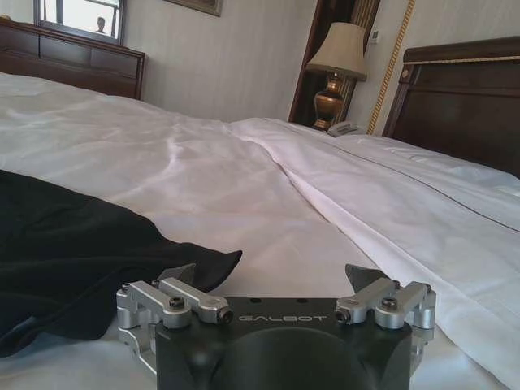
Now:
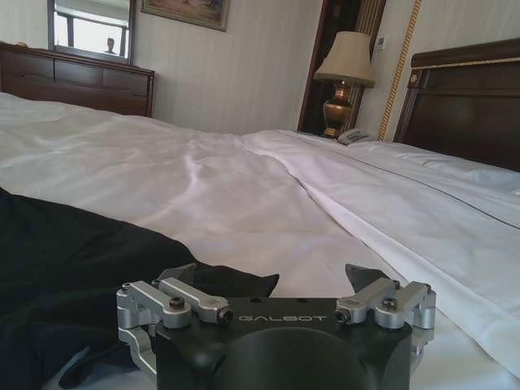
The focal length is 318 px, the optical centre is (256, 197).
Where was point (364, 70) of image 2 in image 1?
[357, 63]
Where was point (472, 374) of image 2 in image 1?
[431, 356]
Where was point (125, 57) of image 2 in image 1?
[115, 37]
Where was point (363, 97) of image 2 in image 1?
[355, 90]
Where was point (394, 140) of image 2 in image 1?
[383, 134]
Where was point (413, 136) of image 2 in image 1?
[401, 131]
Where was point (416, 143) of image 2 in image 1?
[404, 138]
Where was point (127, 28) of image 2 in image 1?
[117, 8]
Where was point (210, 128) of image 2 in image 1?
[200, 115]
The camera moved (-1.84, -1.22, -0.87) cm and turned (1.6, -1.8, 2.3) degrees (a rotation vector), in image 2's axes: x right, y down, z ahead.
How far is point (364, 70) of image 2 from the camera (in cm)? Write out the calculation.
Same point in image 1: (357, 63)
Lens distortion: small
With the camera's turn undone = (357, 63) rotated by (-1.6, 1.8, -2.3) degrees = (362, 68)
Parallax in x = 362 - 364 = -2 px, too small to triangulate
Depth by eye ≈ 207.2 cm
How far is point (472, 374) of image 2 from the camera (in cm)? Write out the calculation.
Same point in image 1: (431, 356)
Lens distortion: small
With the camera's turn undone = (431, 356) rotated by (-1.6, 1.8, -2.3) degrees = (454, 363)
Parallax in x = 454 - 472 = -18 px
Pixels from centre = 454 - 256 = 198 px
Depth = (focal length * move right - pixels from centre * move ahead) / parallax = (318 * (-1.84) - 198 * (-0.87)) / (-18) = (-585.12 - (-172.26)) / (-18) = -412.86 / (-18) = 22.9 cm
